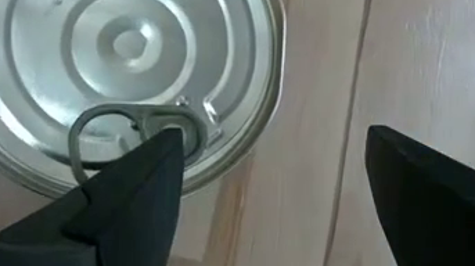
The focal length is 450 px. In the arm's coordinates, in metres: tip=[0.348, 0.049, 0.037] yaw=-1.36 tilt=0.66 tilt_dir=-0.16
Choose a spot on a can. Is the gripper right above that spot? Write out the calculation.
Can: pixel (107, 2)
Where the gripper would land: (231, 165)
Offset right in the image ≈ -0.044 m
Offset up in the image ≈ 0.043 m
Image right, in the arm's axes = (cos(yaw), sin(yaw)) = (cos(-1.36), sin(-1.36)) = (0.209, -0.978)
Image up, in the arm's axes = (-sin(yaw), cos(yaw)) = (0.978, 0.209)
Move = offset right · image right + offset up · image up = -0.044 · (0.209, -0.978) + 0.043 · (0.978, 0.209) = (0.033, 0.052) m
Target = tip + move = (0.348, 0.049) + (0.033, 0.052) = (0.381, 0.101) m
Length of the move = √(0.033² + 0.052²) = 0.062 m
Lined up (within 0.02 m)? 0.062 ≥ 0.02, so no
